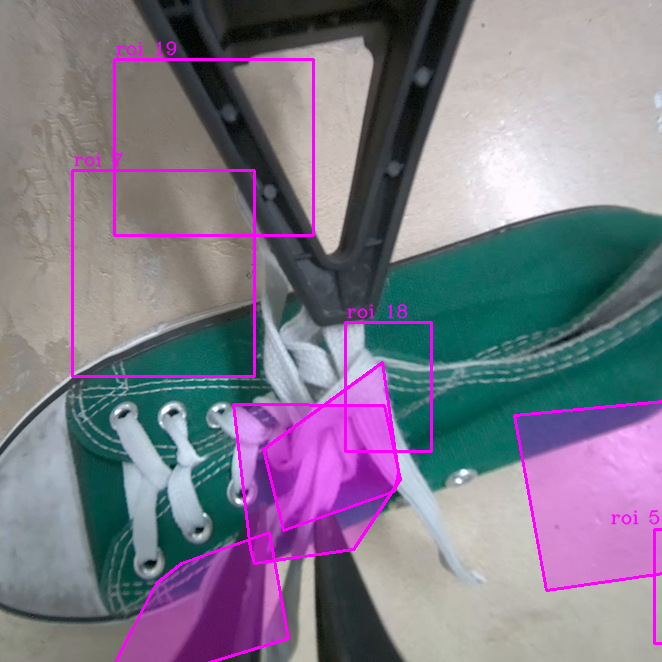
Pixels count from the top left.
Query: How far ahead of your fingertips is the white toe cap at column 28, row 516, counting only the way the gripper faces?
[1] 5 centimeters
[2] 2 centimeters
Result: [2] 2 centimeters
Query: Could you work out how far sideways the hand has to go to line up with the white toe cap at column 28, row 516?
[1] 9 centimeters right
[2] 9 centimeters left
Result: [2] 9 centimeters left
